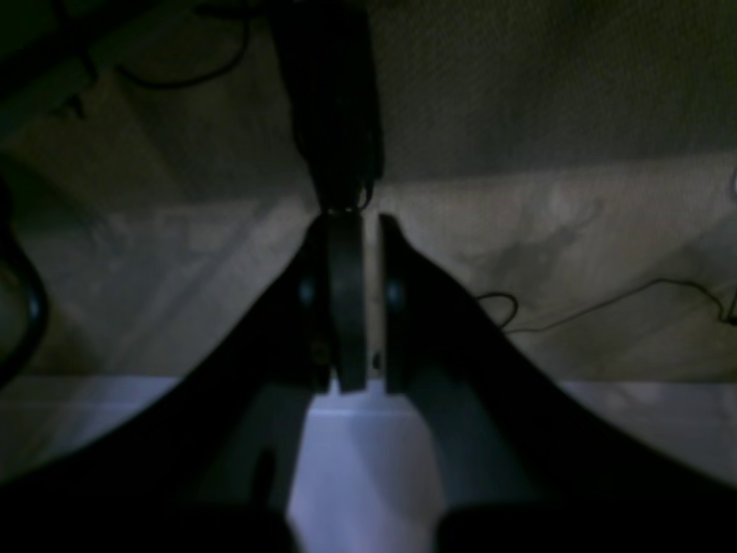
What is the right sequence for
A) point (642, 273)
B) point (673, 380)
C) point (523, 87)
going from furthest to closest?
1. point (673, 380)
2. point (642, 273)
3. point (523, 87)

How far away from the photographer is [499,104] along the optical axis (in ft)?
1.771

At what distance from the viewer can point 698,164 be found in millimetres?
581

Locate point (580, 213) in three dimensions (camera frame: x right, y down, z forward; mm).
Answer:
(332, -99, 658)

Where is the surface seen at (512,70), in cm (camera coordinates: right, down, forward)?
(17.3, -24.8, 50.6)

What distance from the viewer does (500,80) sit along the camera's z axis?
515 millimetres

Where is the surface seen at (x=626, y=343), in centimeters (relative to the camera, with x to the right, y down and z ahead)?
(54.3, 14.2, 88.2)

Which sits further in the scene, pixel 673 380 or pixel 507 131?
pixel 673 380

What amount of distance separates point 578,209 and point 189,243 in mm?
659

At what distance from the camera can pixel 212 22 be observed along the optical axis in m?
0.489

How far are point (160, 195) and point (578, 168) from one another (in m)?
0.645

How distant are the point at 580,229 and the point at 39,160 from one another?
2.826 feet

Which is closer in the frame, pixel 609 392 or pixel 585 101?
pixel 585 101

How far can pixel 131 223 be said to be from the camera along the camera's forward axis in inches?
28.79

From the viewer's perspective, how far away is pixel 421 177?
2.062 feet

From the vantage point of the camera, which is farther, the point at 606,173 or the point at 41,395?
the point at 41,395

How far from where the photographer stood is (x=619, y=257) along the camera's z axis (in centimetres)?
71.3

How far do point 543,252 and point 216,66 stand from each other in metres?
0.573

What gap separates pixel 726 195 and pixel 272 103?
0.662 meters

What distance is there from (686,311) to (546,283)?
0.938 ft

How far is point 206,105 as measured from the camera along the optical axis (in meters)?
0.565

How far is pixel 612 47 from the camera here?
18.82 inches

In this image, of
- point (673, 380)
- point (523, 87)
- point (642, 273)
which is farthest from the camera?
point (673, 380)
